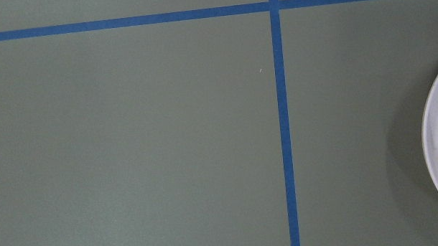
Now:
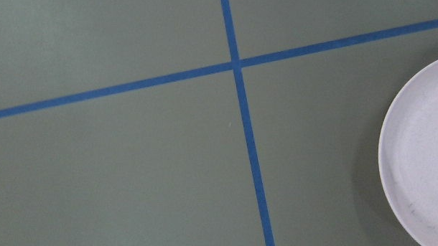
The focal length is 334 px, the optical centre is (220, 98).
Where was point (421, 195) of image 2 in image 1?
out of view
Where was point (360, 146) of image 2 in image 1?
[400, 107]
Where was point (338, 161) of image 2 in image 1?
[374, 121]
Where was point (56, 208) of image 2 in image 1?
[65, 144]
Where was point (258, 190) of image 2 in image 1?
[284, 144]
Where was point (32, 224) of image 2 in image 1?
[38, 159]
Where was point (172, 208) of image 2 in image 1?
[190, 155]
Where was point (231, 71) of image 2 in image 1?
[267, 12]
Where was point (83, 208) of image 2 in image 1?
[94, 147]
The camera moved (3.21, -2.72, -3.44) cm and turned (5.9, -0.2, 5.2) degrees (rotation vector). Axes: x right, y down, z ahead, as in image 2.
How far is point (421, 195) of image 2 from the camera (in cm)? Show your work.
In image 1: out of view, so can't triangulate
Estimated depth ≈ 36.4 cm
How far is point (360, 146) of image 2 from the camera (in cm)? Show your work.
In image 1: (400, 107)
Lens distortion: small
Without the rotation = (400, 107) rotated by (-5.9, 0.2, -5.2) degrees = (404, 125)
Disparity in x = 404 - 360 = 44 px
Pixels from centre = 404 - 220 = 184 px
Depth = (focal length * move right - pixels from centre * move ahead) / disparity = (334 * 3.21 - 184 * (-3.44)) / 44 = (1072.14 - (-632.96)) / 44 = 1705.1 / 44 = 38.8 cm
